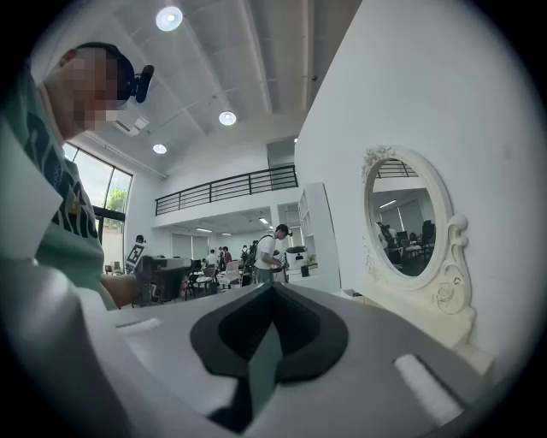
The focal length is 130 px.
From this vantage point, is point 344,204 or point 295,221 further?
point 295,221

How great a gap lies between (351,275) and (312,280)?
0.48 m

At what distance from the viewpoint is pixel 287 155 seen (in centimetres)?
442.0

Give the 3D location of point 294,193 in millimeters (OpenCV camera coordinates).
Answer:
(601, -730, 3784)

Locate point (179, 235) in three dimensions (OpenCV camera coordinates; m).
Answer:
(-4.385, 0.804, 5.141)

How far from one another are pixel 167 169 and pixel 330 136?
6793 mm

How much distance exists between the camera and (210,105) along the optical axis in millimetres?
3346

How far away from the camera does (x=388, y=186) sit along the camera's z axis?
0.50m

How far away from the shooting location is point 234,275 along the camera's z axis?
9.691 feet

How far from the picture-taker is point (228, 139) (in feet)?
14.40

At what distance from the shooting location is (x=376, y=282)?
0.60 meters

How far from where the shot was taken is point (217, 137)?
4.49 meters

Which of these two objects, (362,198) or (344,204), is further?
(344,204)

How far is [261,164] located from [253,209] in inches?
63.32

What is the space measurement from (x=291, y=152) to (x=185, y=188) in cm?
426.6

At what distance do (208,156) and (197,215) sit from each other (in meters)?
2.34

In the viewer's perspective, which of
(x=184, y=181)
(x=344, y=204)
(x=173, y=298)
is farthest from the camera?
(x=184, y=181)

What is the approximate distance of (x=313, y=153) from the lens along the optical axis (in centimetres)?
167.2

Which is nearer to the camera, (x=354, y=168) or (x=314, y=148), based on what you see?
(x=354, y=168)

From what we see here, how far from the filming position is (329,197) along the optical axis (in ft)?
4.62

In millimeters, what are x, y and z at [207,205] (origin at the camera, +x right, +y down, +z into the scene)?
(-2314, -432, 4158)

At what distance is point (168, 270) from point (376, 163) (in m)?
0.88

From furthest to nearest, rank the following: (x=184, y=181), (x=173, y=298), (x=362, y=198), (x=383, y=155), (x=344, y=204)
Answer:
(x=184, y=181)
(x=344, y=204)
(x=362, y=198)
(x=383, y=155)
(x=173, y=298)
